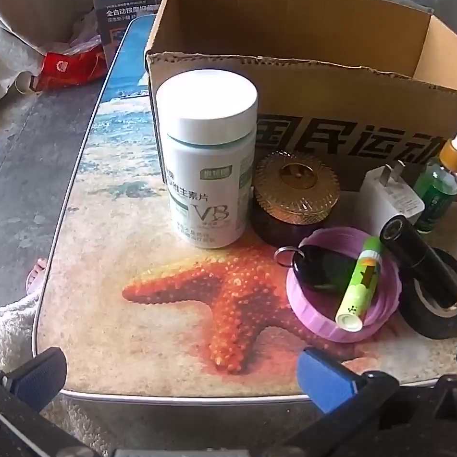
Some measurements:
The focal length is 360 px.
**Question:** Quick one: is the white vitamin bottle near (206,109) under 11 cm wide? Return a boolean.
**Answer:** true

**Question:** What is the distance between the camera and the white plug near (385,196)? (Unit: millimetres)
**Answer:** 210

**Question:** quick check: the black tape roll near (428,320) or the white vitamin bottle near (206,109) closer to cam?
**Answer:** white vitamin bottle

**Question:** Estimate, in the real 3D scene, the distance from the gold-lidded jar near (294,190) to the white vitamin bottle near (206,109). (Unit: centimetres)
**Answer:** 8.6

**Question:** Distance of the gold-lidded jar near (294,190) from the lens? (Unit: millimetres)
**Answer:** 218

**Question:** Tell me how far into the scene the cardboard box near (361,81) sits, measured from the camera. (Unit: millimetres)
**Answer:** 181

